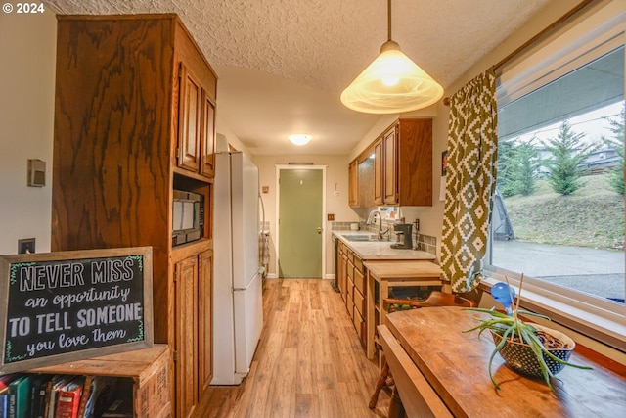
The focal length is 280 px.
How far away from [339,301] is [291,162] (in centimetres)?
262

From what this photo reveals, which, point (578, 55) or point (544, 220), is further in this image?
point (544, 220)

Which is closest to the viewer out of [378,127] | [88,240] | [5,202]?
[5,202]

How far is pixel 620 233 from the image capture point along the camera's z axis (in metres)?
1.12

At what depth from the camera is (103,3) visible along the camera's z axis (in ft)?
4.37

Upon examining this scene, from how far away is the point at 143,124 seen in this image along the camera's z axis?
4.25 feet

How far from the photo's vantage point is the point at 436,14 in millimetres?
1422

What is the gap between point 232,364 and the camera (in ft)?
6.89

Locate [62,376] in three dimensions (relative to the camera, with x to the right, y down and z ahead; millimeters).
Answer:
(-935, 624, 1038)

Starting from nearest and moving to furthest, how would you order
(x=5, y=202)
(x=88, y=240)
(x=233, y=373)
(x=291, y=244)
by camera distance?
(x=5, y=202), (x=88, y=240), (x=233, y=373), (x=291, y=244)

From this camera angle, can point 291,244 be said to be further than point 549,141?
Yes

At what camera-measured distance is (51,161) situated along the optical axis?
1.28 metres

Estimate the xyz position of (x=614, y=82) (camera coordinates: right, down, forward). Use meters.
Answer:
(1.24, -0.52, 1.14)

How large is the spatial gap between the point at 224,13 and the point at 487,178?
1.73 metres

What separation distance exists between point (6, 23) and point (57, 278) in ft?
3.32

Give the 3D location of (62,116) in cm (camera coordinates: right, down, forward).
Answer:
(-115, -42, 128)

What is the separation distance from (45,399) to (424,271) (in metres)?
2.17

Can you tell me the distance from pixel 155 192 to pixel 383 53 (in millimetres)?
1183

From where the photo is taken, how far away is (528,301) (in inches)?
55.7

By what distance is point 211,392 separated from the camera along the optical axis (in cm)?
203

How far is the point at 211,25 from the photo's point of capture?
1.52m

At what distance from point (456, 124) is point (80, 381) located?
2.44 metres
